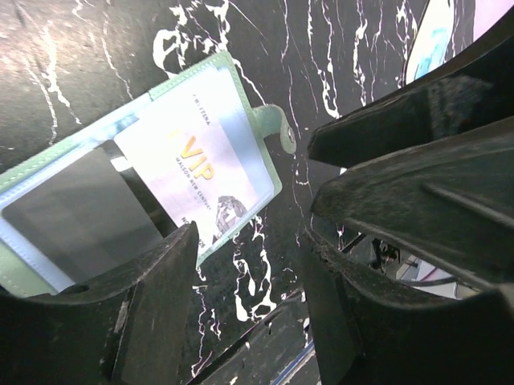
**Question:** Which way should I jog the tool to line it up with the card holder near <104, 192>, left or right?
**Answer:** left

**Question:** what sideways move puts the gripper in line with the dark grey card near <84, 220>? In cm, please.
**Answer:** left 7.5cm

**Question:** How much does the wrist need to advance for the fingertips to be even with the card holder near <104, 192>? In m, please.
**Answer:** around 0.014m

